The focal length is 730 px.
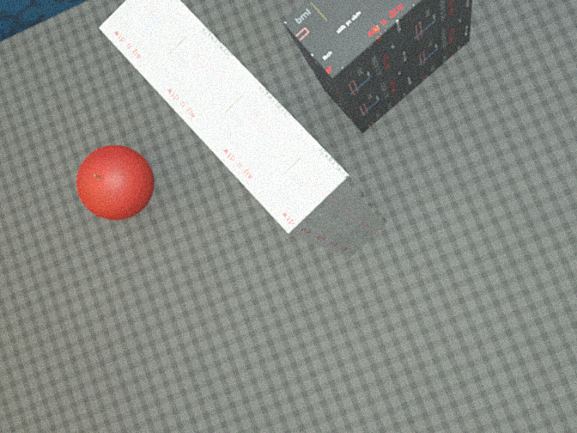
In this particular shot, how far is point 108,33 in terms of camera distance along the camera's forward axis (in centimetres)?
53.0

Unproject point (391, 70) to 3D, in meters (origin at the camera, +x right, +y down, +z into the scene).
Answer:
(0.095, -0.134, 0.671)

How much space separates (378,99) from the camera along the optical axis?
2.349 feet

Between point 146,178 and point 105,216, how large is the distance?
0.059 meters

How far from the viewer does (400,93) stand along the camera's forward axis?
75.1 cm

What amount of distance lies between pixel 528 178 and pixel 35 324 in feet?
1.852

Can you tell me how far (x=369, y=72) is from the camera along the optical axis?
0.635m

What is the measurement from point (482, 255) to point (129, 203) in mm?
370

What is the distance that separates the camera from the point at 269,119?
0.496 m

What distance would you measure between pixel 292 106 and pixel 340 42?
0.717 feet

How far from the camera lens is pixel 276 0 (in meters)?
0.820

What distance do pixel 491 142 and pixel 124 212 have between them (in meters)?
0.391

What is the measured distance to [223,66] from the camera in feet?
1.665

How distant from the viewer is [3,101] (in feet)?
2.892

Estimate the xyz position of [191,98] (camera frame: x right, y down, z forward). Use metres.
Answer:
(-0.067, -0.082, 0.510)

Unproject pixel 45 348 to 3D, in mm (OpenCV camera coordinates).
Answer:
(-273, 148, 834)

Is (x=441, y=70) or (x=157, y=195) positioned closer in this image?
(x=441, y=70)

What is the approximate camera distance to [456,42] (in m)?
0.738

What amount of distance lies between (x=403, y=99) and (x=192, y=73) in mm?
326
